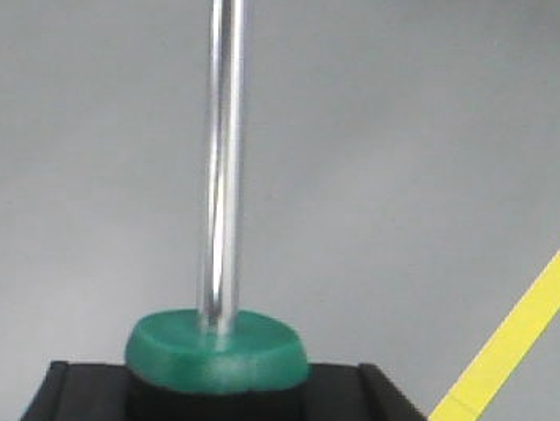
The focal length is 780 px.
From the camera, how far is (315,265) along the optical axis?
4.523 feet

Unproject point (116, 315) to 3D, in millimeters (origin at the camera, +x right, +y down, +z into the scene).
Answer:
(-283, 182, 1335)

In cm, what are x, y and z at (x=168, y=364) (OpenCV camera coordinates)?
(-1.5, 2.0, 10.1)

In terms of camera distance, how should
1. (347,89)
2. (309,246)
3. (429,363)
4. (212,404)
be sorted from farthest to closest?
(347,89)
(309,246)
(429,363)
(212,404)

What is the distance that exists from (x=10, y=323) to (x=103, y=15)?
0.773 meters

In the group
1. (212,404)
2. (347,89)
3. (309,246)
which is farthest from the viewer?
(347,89)

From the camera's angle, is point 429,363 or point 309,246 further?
point 309,246

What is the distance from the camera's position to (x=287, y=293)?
4.423 ft

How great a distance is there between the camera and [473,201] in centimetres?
145.0

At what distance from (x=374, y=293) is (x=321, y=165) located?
285 mm

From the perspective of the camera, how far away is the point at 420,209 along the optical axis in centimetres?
144.0

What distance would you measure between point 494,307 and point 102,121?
2.729ft

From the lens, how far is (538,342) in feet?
4.238

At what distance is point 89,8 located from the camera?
1.765 metres

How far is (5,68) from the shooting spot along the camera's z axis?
65.43 inches

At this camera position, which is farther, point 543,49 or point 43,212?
point 543,49

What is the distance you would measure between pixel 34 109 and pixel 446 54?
86.3cm

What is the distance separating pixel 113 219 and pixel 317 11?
0.668m

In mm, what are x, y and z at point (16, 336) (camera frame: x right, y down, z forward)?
(-451, 216, 1314)

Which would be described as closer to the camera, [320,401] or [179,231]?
[320,401]

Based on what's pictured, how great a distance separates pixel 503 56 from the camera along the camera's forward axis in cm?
165.4

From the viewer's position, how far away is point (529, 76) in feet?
5.313

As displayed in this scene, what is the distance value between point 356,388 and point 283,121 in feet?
4.807
